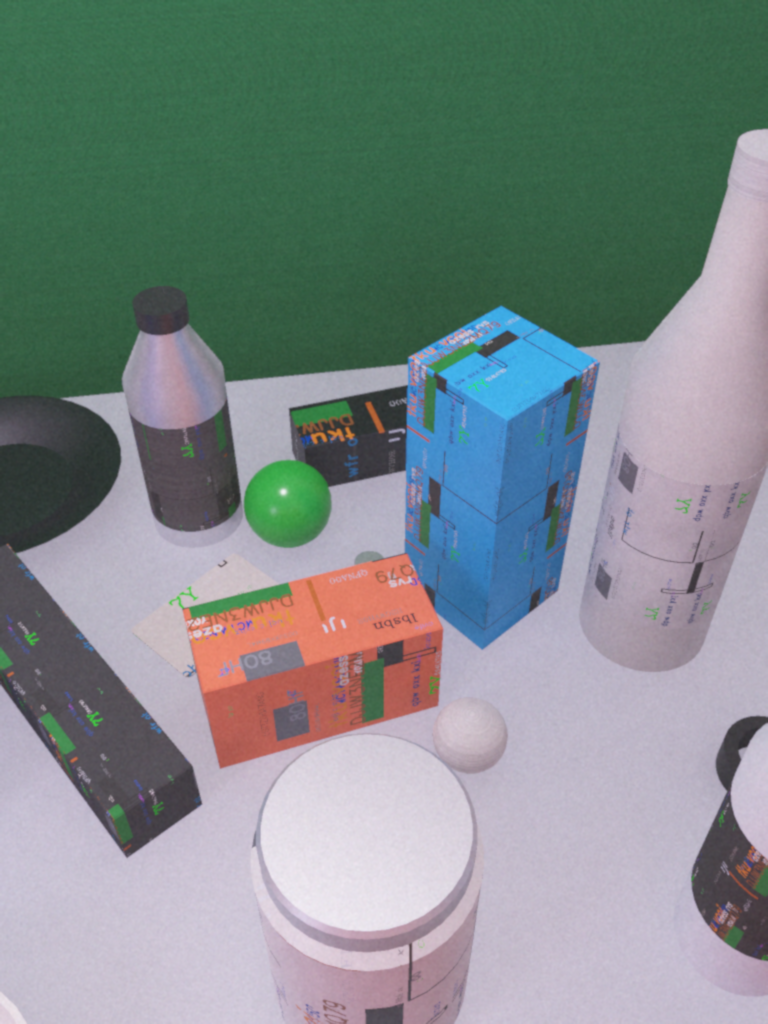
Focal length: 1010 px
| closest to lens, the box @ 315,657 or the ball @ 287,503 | The box |
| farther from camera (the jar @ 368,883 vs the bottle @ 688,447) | The bottle |
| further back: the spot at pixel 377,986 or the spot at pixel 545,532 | The spot at pixel 545,532 |
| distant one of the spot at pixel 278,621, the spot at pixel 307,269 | The spot at pixel 307,269 |
